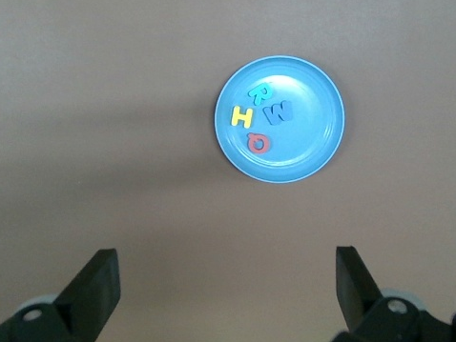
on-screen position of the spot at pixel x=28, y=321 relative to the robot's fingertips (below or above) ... below
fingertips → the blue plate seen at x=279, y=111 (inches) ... 16.5
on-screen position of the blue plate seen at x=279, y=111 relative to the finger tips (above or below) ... above
